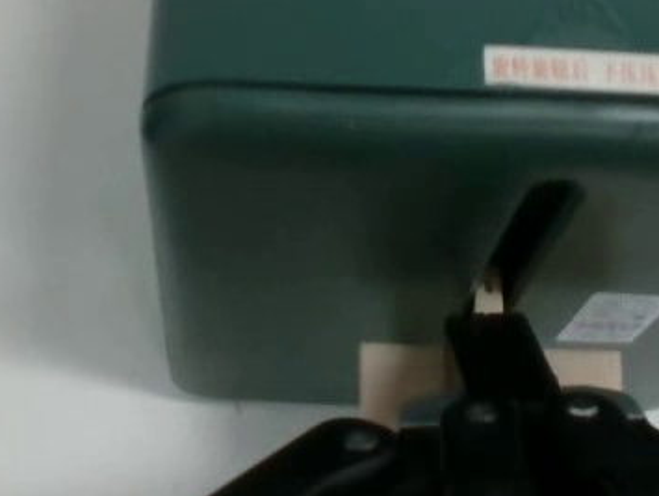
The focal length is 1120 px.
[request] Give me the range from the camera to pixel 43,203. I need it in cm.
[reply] 32.1 cm
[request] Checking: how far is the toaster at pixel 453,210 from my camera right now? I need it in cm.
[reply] 18.0 cm
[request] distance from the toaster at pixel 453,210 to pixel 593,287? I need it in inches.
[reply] 1.8 in
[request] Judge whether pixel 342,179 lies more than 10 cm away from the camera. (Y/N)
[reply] Y
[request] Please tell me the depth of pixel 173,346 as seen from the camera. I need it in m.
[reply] 0.258 m
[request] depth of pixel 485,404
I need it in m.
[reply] 0.152 m
